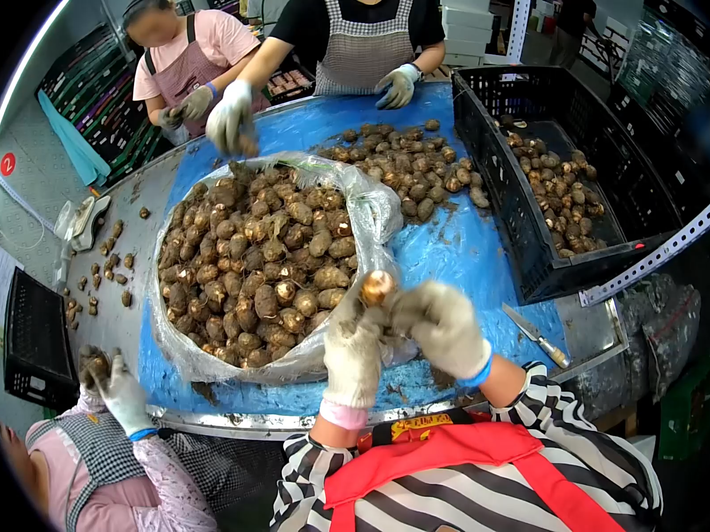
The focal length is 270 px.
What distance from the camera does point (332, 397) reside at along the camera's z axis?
28.4 cm

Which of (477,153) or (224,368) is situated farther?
(477,153)

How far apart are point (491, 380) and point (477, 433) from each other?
65 mm

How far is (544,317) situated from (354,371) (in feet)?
1.538

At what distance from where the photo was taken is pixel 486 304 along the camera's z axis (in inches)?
20.35

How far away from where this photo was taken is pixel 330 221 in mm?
465

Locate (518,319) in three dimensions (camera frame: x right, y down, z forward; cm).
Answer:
(34.7, 11.5, 49.6)

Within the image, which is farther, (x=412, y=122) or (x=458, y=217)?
(x=412, y=122)

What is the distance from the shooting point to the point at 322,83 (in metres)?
0.829

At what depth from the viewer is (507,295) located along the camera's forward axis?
0.524 m

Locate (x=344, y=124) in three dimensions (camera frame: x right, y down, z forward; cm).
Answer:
(-4.5, -48.4, 84.2)

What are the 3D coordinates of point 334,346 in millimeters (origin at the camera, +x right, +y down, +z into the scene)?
(-24, 90, 295)

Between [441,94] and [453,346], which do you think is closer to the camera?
[453,346]

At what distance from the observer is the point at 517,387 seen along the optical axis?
264mm

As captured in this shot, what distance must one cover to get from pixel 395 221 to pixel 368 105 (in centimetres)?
63.1

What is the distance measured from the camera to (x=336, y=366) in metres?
0.289

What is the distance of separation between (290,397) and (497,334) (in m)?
0.446

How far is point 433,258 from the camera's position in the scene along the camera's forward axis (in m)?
0.585

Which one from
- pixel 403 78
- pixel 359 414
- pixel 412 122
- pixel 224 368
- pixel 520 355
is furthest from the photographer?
pixel 412 122

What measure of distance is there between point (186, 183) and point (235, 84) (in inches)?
24.60

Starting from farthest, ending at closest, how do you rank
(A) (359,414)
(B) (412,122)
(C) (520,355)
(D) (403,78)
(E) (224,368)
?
(B) (412,122), (D) (403,78), (C) (520,355), (E) (224,368), (A) (359,414)

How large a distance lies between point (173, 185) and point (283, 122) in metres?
0.517

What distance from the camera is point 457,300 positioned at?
0.262 meters
